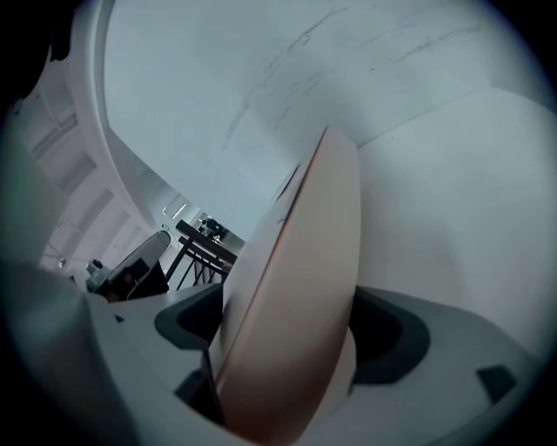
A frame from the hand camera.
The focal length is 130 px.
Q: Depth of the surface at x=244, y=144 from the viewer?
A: 41.0 cm
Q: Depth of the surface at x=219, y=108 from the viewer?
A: 32.3 cm
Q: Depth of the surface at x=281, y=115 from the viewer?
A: 30.8 cm
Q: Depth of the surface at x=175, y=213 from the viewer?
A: 389.8 cm
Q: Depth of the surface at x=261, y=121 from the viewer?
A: 33.5 cm
